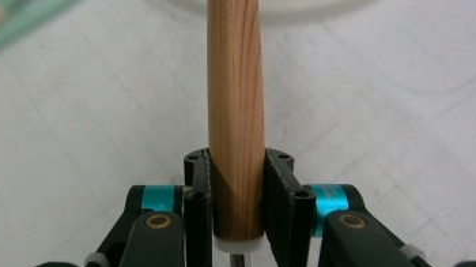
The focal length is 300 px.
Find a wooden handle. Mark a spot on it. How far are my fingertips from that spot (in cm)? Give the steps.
Where the fingertips would meet: pixel (229, 180), depth ≈ 11.2 cm
Wooden handle: pixel (234, 46), depth ≈ 9.3 cm
Forward = object depth - fingertip depth = 9.3 - 11.2 = -1.9 cm
Right of the fingertips ≈ 0.0 cm
Down from the fingertips ≈ -4.3 cm
Distance = √(forward² + right² + down²) = √((-1.9)² + 0.0² + (-4.3)²) = 4.7 cm
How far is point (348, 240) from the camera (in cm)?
6.2
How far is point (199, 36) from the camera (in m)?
0.17
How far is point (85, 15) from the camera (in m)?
0.18
